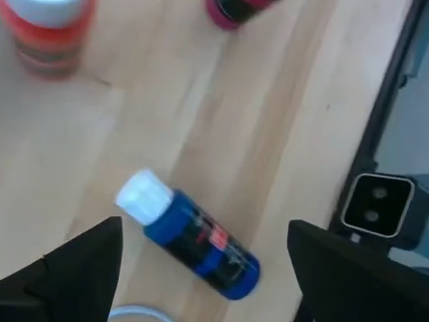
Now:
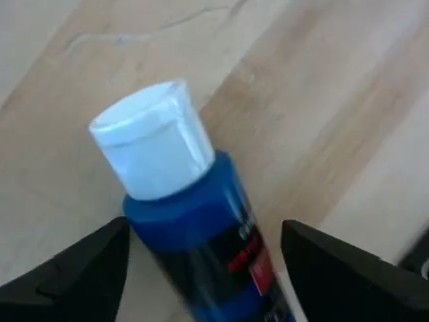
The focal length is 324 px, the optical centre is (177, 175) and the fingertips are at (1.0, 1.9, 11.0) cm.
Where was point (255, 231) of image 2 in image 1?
[205, 220]
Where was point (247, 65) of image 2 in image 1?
[190, 139]
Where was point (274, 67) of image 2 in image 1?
[203, 136]
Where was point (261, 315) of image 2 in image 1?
[226, 261]
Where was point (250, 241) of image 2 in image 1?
[204, 226]
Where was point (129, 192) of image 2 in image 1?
[142, 223]
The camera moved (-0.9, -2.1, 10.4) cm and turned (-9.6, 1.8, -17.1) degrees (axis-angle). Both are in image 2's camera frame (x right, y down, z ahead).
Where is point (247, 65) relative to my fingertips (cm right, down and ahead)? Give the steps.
Same point in image 1: (190, 139)
Lens distortion: small
With the camera's turn undone = (190, 139) rotated by (9.6, -1.8, 17.1) degrees = (199, 88)
Disparity in x = 199 − 247 = -48 px
Pixels from centre = 199 − 177 = 22 px
Depth = (focal length × move right − pixels from centre × move ahead) / disparity = (324 × (-0.9) − 22 × 10.4) / (-48) = (-291.6 − 228.8) / (-48) = -520.4 / (-48) = 10.8 cm
Right of the camera = (x − centre x) × depth / focal length = (247 − 177) × 10.8 / 324 = 2.3 cm
Down from the camera = (y − centre y) × depth / focal length = (65 − 175) × 10.8 / 324 = -3.7 cm
From the fingertips = (right, down, depth) − fingertips = (2.3, -3.7, 10.8) − (1.0, 1.9, 11.0) = (1.3, -5.6, -0.2) cm
Is that point where the fingertips would close? no
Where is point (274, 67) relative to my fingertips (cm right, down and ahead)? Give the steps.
Same point in image 1: (203, 136)
Lens distortion: small
With the camera's turn undone = (203, 136) rotated by (9.6, -1.8, 17.1) degrees = (212, 89)
Disparity in x = 212 − 274 = -62 px
Pixels from centre = 212 − 177 = 35 px
Depth = (focal length × move right − pixels from centre × move ahead) / disparity = (324 × (-0.9) − 35 × 10.4) / (-62) = (-291.6 − 364) / (-62) = -655.6 / (-62) = 10.6 cm
Right of the camera = (x − centre x) × depth / focal length = (274 − 177) × 10.6 / 324 = 3.2 cm
Down from the camera = (y − centre y) × depth / focal length = (67 − 175) × 10.6 / 324 = -3.5 cm
From the fingertips = (right, down, depth) − fingertips = (3.2, -3.5, 10.6) − (1.0, 1.9, 11.0) = (2.2, -5.4, -0.4) cm
Is that point where the fingertips would close? no
